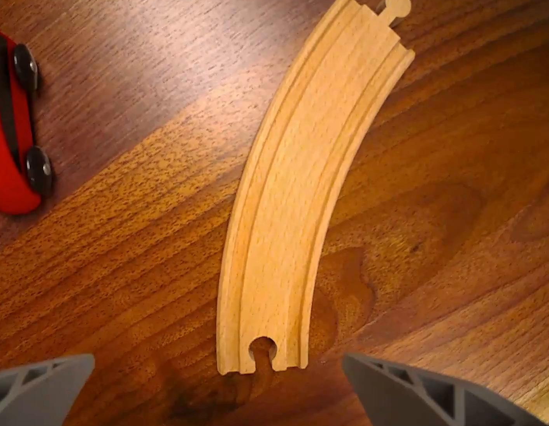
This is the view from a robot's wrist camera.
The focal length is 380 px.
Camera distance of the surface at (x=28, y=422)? about 6.9 centimeters
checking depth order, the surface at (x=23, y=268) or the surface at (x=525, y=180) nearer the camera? the surface at (x=23, y=268)
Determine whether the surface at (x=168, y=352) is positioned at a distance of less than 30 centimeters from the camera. yes
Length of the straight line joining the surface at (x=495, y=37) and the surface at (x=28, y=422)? about 23.7 centimeters
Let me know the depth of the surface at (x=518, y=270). about 19.0 centimeters
